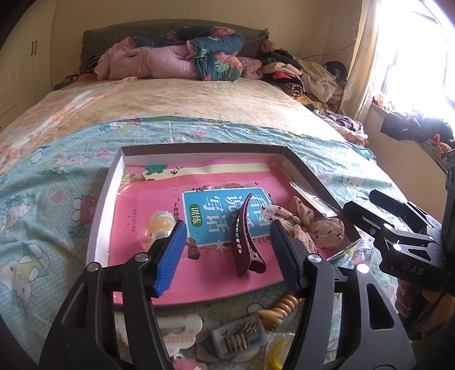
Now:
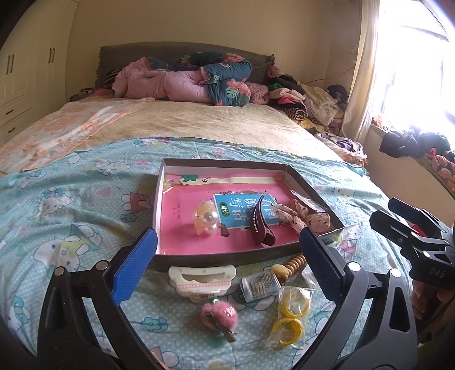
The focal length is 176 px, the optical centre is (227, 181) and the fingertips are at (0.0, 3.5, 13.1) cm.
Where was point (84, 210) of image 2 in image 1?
[34, 223]
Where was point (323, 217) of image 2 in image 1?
[335, 226]
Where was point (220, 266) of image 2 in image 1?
[180, 314]
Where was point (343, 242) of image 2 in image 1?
[356, 254]
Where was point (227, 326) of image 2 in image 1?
out of view
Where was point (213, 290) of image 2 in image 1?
[170, 350]
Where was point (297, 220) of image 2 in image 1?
[298, 231]
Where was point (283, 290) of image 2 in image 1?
[273, 339]
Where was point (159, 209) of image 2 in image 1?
[109, 218]
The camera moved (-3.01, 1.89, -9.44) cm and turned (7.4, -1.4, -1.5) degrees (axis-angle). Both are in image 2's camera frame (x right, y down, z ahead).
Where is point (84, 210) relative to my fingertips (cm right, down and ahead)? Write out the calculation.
Same point in image 1: (34, 223)
Lens distortion: too large to triangulate
Depth: about 21.2 cm
Right of the camera: about -23.3 cm
Down from the camera: about 4.8 cm
Offset = (right, down, depth) - fingertips = (-23.3, 4.8, 21.2) - (0.0, 3.5, 13.1) = (-23.3, 1.3, 8.1) cm
Is that point where the fingertips would close? no
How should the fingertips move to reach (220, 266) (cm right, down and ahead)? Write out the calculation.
Same point in image 1: (180, 314)
Lens distortion: too large to triangulate
Depth: about 19.2 cm
Right of the camera: about -0.8 cm
Down from the camera: about 10.1 cm
Offset = (right, down, depth) - fingertips = (-0.8, 10.1, 19.2) - (0.0, 3.5, 13.1) = (-0.8, 6.6, 6.1) cm
Is that point where the fingertips would close? no
